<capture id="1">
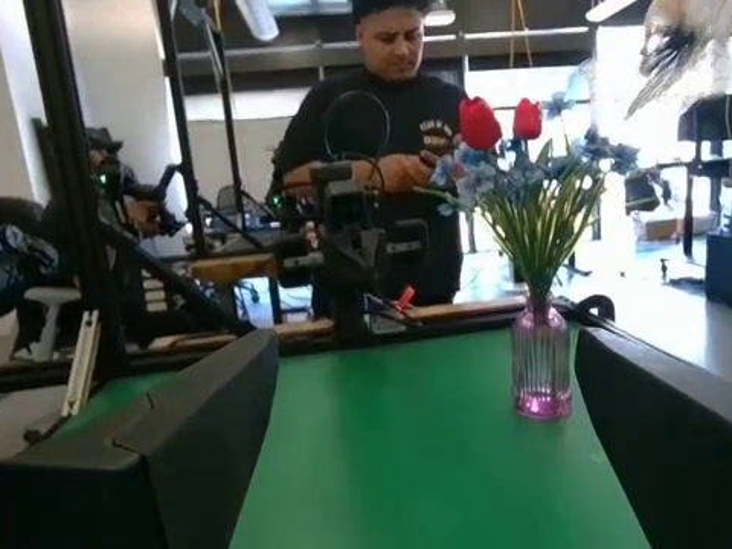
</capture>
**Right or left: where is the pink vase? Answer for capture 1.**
right

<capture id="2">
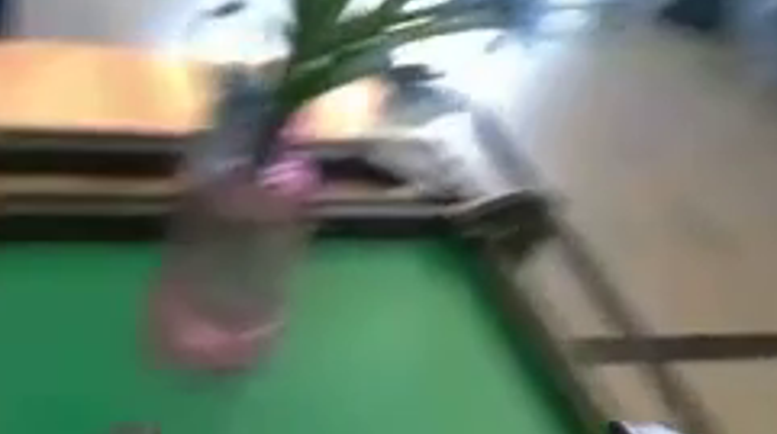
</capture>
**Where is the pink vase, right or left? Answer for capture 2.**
left

